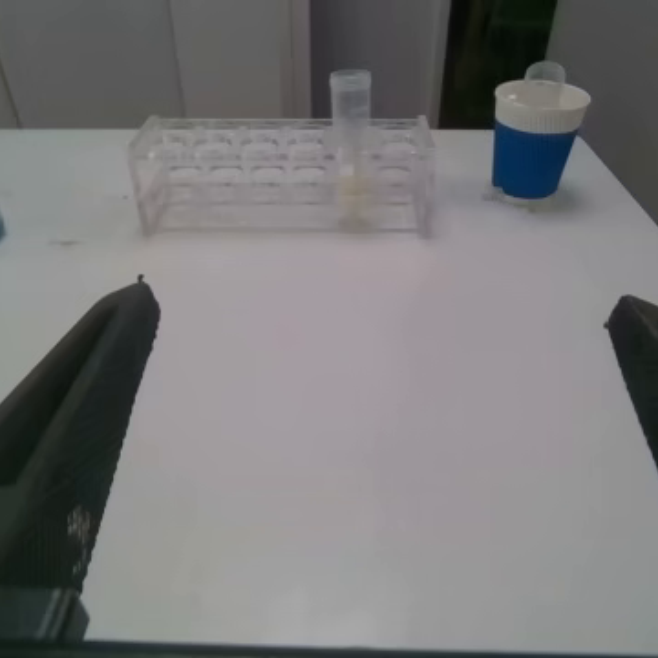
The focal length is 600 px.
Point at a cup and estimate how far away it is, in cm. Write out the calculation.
Position in the image: (543, 103)
Edge pixels: (538, 197), (544, 62)
Span in pixels = √((544 - 538)² + (197 - 62)²) = 135 px
Physical span ≈ 11.4 cm
Distance = focal length · physical span / span in pixels = 600 · 11.4 / 135 = 50.7 cm
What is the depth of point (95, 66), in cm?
132.7
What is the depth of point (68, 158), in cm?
62.2
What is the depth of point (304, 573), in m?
0.266
